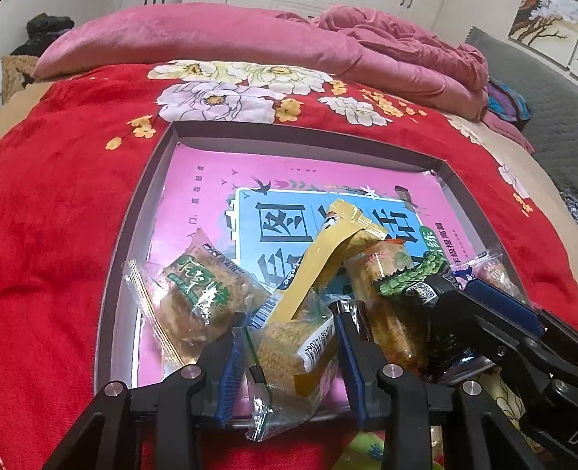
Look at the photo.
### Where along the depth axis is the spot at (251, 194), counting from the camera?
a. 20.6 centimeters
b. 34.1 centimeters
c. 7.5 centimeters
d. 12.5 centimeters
a

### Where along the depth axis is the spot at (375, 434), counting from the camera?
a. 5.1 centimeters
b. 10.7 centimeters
b

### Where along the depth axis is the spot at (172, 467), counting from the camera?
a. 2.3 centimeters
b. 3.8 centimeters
b

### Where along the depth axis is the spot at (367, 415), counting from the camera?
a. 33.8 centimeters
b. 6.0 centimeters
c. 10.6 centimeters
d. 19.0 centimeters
b

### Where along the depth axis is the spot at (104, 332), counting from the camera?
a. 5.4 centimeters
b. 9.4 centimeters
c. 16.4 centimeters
b

